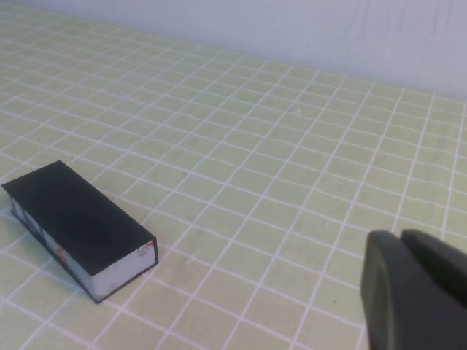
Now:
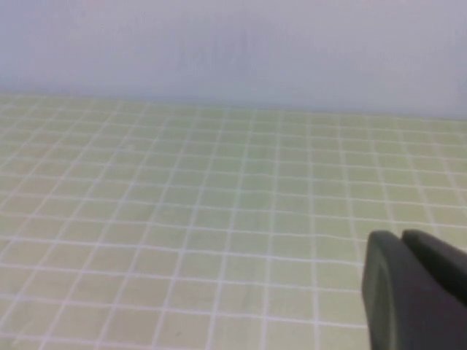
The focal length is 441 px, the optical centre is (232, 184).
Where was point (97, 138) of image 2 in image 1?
[267, 97]
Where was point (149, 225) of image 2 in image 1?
[312, 190]
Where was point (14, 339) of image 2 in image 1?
[186, 261]
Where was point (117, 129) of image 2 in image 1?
[286, 92]
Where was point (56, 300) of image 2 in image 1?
[224, 236]
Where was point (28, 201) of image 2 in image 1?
[203, 143]
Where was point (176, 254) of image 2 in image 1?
[337, 223]
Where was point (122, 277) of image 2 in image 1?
[284, 232]
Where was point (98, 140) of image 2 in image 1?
[268, 99]
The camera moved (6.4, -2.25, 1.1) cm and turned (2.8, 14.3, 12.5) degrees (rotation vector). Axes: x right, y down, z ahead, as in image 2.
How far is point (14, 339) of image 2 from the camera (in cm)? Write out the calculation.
In image 1: (186, 261)
Lens distortion: small
With the camera's turn undone = (186, 261) rotated by (-2.8, -14.3, -12.5) degrees = (91, 309)
Disparity in x = 91 - 14 = 77 px
Pixels from centre = 91 - 232 = -141 px
Depth = (focal length · move right - pixels from centre · move ahead) / disparity = (441 · 6.4 - (-141) · 1.1) / 77 = (2822.4 - (-155.1)) / 77 = 2977.5 / 77 = 38.7 cm
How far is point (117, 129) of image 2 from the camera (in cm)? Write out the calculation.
In image 1: (286, 92)
Lens distortion: small
With the camera's turn undone = (286, 92) rotated by (-2.8, -14.3, -12.5) degrees = (157, 116)
Disparity in x = 157 - 117 = 40 px
Pixels from centre = 157 - 232 = -75 px
Depth = (focal length · move right - pixels from centre · move ahead) / disparity = (441 · 6.4 - (-75) · 1.1) / 40 = (2822.4 - (-82.5)) / 40 = 2904.9 / 40 = 72.6 cm
